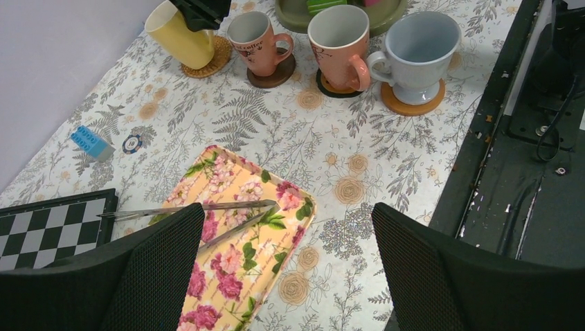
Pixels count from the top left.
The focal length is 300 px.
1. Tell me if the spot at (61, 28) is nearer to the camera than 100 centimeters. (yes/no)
Yes.
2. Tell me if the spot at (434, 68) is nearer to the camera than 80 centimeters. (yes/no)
Yes.
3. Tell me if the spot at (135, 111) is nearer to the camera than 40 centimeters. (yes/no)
No.
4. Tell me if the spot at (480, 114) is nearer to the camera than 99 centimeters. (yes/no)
Yes.
